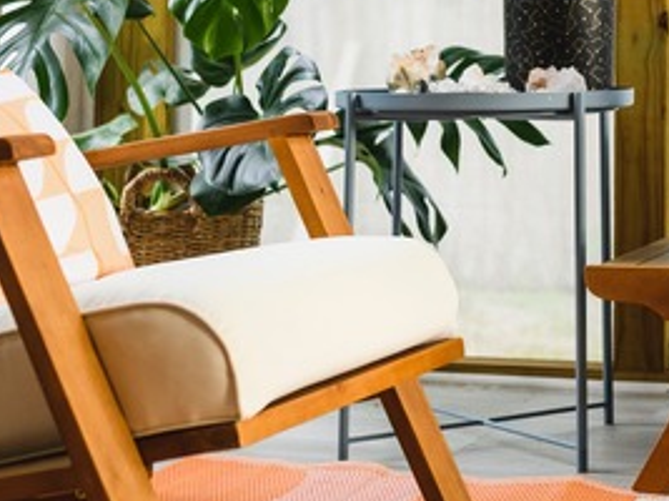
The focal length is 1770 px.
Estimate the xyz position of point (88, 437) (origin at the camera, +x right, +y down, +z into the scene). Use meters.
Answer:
(-0.24, 0.18, 1.75)

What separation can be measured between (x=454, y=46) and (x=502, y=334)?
0.65 meters

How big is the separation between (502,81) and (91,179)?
42.8 inches

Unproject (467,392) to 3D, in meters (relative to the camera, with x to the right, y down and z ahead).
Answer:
(0.28, 0.30, 3.74)

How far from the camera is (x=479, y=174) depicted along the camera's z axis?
156 inches

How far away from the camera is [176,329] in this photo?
1.75 m

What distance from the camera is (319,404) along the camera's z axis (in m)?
1.94

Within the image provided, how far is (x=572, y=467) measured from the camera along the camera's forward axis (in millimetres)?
2975

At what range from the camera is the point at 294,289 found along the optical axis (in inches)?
74.7

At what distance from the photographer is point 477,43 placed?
394 cm

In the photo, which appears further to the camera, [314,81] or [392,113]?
[314,81]

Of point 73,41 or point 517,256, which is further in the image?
point 517,256

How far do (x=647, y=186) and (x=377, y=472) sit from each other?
1184 mm

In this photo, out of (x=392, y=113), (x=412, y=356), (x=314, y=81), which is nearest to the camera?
(x=412, y=356)

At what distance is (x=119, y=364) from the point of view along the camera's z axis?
1.79m

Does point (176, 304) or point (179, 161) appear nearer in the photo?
point (176, 304)

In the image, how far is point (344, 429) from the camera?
3000mm

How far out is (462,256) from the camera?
13.1 feet

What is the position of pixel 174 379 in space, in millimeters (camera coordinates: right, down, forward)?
(-159, 128, 1766)

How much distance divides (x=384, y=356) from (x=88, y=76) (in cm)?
125

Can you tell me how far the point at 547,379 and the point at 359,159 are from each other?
2.31 ft

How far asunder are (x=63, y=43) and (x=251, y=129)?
165 cm

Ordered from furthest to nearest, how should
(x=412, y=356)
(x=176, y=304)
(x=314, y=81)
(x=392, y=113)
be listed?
1. (x=314, y=81)
2. (x=392, y=113)
3. (x=412, y=356)
4. (x=176, y=304)
